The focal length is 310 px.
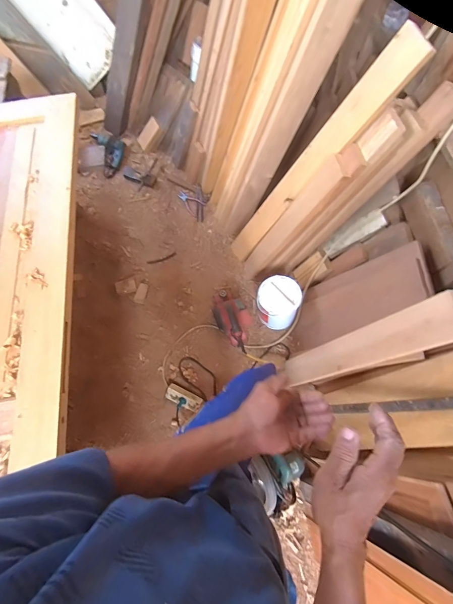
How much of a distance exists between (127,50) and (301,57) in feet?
3.619

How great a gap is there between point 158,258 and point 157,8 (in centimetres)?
116.6

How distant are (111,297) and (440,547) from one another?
56.52 inches

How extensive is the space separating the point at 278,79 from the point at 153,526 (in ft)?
3.982

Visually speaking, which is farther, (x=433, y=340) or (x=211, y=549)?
(x=433, y=340)

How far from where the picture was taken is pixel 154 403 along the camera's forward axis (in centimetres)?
131.4

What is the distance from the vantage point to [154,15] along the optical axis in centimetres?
145.7

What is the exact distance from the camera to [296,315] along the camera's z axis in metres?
1.423

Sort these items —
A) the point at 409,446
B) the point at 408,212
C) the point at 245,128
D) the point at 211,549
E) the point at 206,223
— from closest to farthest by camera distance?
1. the point at 211,549
2. the point at 409,446
3. the point at 408,212
4. the point at 245,128
5. the point at 206,223

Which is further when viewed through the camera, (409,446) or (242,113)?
(242,113)

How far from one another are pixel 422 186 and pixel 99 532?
4.254 feet

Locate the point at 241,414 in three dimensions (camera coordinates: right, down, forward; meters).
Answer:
(0.022, 0.167, 0.453)

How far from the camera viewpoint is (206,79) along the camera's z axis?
1.370m

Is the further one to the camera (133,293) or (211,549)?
(133,293)

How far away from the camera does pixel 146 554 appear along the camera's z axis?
0.262m

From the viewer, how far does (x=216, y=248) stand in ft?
5.203

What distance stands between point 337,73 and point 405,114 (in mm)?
628

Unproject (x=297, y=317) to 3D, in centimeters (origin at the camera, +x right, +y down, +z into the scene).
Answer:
(33.0, 7.2, 142.1)

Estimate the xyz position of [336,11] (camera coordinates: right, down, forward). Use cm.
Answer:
(29.3, -77.6, 81.4)

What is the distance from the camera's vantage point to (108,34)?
72.18 inches

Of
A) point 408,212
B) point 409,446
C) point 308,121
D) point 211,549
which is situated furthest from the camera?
point 308,121

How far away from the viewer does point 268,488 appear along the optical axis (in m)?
1.090

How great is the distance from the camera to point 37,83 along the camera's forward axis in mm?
1593
